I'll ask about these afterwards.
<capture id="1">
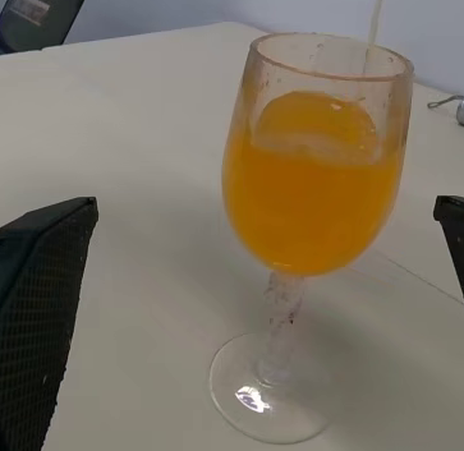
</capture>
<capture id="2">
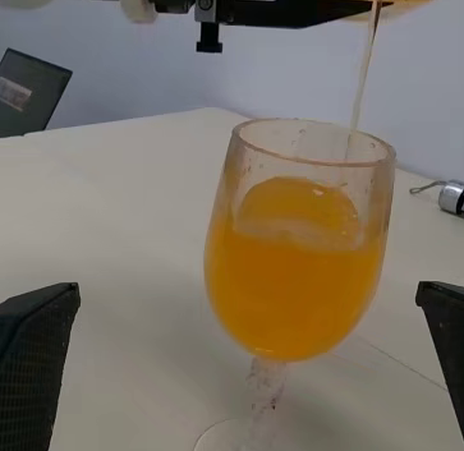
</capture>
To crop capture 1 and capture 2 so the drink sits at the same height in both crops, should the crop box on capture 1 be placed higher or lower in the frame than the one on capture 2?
Higher
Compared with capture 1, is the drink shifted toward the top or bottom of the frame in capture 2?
Bottom
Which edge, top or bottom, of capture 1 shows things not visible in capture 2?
Bottom
